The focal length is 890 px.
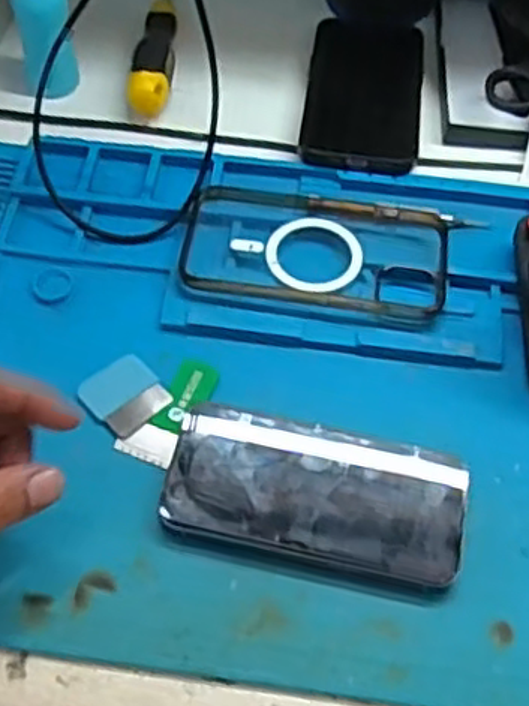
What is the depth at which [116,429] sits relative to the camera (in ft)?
1.516

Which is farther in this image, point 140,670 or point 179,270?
point 179,270

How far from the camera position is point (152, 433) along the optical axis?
18.13 inches

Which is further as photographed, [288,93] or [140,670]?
[288,93]

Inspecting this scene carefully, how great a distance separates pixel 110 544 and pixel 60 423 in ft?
0.246

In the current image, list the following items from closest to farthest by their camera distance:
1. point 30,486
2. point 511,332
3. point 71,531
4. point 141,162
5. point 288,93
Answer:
1. point 30,486
2. point 71,531
3. point 511,332
4. point 141,162
5. point 288,93

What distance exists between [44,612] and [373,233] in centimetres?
28.5

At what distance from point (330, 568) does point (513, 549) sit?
0.092 meters

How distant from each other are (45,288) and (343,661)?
266mm

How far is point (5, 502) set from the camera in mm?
364

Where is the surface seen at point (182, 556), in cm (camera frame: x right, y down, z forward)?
(-4.0, 9.9, 42.6)

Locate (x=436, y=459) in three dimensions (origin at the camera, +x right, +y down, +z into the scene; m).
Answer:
(0.086, 0.054, 0.449)

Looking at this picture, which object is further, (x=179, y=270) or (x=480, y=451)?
(x=179, y=270)

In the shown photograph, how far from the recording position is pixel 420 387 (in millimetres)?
479

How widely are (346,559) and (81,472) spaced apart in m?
0.140

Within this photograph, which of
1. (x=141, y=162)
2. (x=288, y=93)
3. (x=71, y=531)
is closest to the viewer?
(x=71, y=531)

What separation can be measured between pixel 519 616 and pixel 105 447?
0.218m

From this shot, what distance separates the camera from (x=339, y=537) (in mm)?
421

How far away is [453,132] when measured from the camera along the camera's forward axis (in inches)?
23.32

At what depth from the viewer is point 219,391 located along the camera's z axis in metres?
0.475

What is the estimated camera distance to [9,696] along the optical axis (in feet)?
1.275

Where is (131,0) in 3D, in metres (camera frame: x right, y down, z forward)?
(-0.096, -0.250, 0.637)

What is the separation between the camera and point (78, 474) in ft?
1.467
